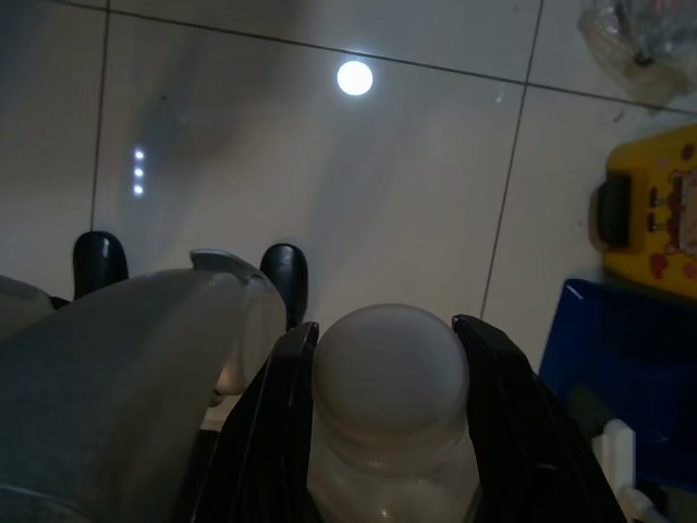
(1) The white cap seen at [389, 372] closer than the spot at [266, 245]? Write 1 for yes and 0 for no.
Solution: 1
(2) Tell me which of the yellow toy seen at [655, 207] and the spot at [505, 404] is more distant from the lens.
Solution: The yellow toy seen at [655, 207], it's more distant.
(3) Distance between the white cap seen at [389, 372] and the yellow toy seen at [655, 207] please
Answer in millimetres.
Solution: Around 560mm.
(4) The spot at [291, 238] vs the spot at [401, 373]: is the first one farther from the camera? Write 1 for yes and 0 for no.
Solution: 1
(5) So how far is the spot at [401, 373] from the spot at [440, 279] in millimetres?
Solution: About 543mm, straight-line.
